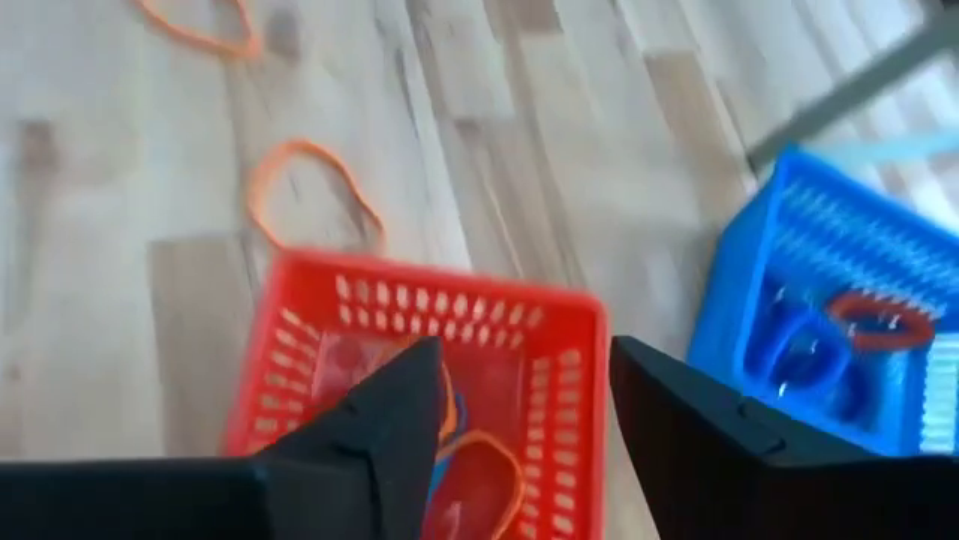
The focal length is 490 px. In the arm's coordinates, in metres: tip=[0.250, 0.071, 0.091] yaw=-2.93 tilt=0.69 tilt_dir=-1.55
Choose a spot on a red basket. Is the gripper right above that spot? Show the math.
Red basket: pixel (495, 375)
Going straight down, the gripper lands at: (478, 388)
Error right in the image ≈ 0.007 m
Error up in the image ≈ 0.006 m
Image right, in the arm's axes = (cos(yaw), sin(yaw)) = (cos(-2.93), sin(-2.93)) = (-0.978, -0.210)
Image up, in the arm's axes = (-sin(yaw), cos(yaw)) = (0.210, -0.978)
Move = error right * image right + error up * image up = 0.007 * (-0.978, -0.210) + 0.006 * (0.210, -0.978) = (-0.006, -0.007) m
Goal = tip + move = (0.250, 0.071) + (-0.006, -0.007) = (0.244, 0.064) m
Length of the move = sqrt((-0.006)^2 + (-0.007)^2) = 0.009 m
Lined up (within 0.02 m)? 0.009 < 0.02, so yes
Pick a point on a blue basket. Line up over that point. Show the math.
Blue basket: pixel (839, 300)
Going straight down, the gripper lands at: (478, 388)
Error right in the image ≈ 0.188 m
Error up in the image ≈ 0.046 m
Image right, in the arm's axes = (cos(yaw), sin(yaw)) = (cos(-2.93), sin(-2.93)) = (-0.978, -0.210)
Image up, in the arm's axes = (-sin(yaw), cos(yaw)) = (0.210, -0.978)
Move = error right * image right + error up * image up = 0.188 * (-0.978, -0.210) + 0.046 * (0.210, -0.978) = (-0.174, -0.084) m
Goal = tip + move = (0.250, 0.071) + (-0.174, -0.084) = (0.076, -0.013) m
Length of the move = sqrt((-0.174)^2 + (-0.084)^2) = 0.193 m
Lined up before the move (within 0.02 m)? 0.193 >= 0.02, so no
